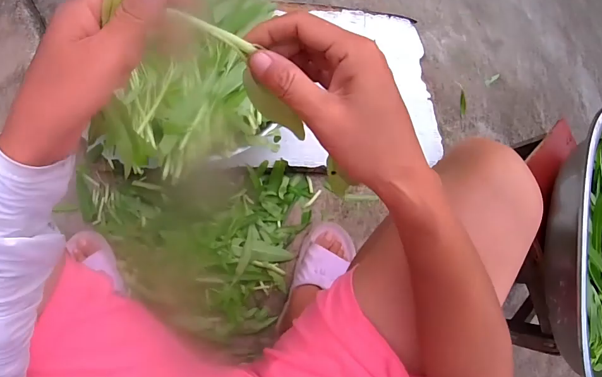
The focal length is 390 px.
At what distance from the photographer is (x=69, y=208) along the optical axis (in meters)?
0.56

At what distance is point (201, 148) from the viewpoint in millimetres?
488

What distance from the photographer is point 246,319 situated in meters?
0.62

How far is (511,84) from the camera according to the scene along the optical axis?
2.687 feet

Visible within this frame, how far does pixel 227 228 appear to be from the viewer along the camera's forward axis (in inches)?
23.71

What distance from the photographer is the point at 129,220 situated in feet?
1.91

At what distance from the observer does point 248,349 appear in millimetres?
633

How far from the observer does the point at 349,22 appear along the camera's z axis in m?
0.71

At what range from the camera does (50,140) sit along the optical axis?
0.17 meters
